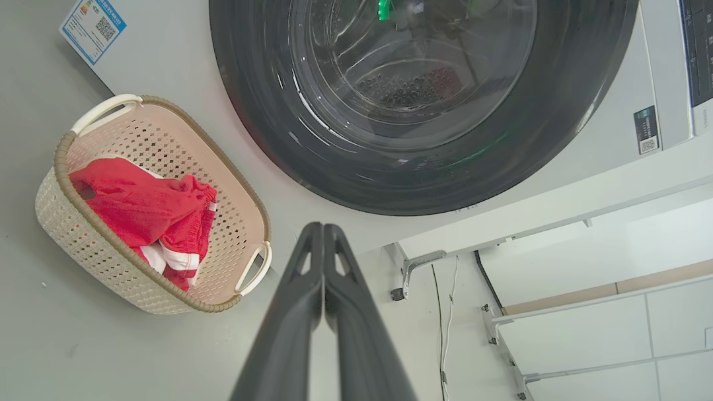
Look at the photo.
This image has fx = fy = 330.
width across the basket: 26.9 centimeters
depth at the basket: 47.1 centimeters
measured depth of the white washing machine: 44.5 centimeters
